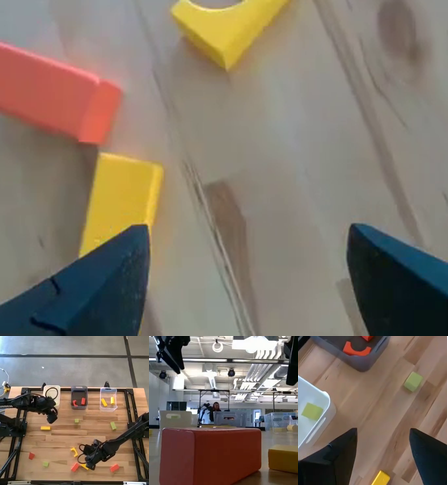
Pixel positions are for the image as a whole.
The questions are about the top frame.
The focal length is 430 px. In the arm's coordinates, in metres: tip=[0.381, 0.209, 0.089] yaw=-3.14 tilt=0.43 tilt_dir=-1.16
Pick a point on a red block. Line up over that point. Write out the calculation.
Red block: pixel (41, 88)
Going straight down, the gripper lands at: (270, 213)
Offset right in the picture ≈ -0.097 m
Offset up in the picture ≈ 0.055 m
Picture right, in the arm's axes = (cos(yaw), sin(yaw)) = (cos(-3.14), sin(-3.14)) = (-1.000, -0.002)
Picture up, in the arm's axes = (-sin(yaw), cos(yaw)) = (0.002, -1.000)
Move = offset right × picture right + offset up × picture up = -0.097 × (-1.000, -0.002) + 0.055 × (0.002, -1.000) = (0.097, -0.055) m
New position = tip + move = (0.381, 0.209) + (0.097, -0.055) = (0.478, 0.154) m
Length of the move = √(0.097² + (-0.055)²) = 0.112 m
Lined up before the move (within 0.02 m)? 0.112 ≥ 0.02, so no
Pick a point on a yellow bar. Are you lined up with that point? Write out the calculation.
Yellow bar: pixel (119, 200)
Going straight down, the gripper lands at: (270, 213)
Offset right in the picture ≈ -0.068 m
Offset up in the picture ≈ 0.006 m
Picture right, in the arm's axes = (cos(yaw), sin(yaw)) = (cos(-3.14), sin(-3.14)) = (-1.000, -0.002)
Picture up, in the arm's axes = (-sin(yaw), cos(yaw)) = (0.002, -1.000)
Move = offset right × picture right + offset up × picture up = -0.068 × (-1.000, -0.002) + 0.006 × (0.002, -1.000) = (0.068, -0.006) m
New position = tip + move = (0.381, 0.209) + (0.068, -0.006) = (0.449, 0.203) m
Length of the move = √(0.068² + (-0.006)²) = 0.068 m
Lined up (within 0.02 m)? 0.068 ≥ 0.02, so no
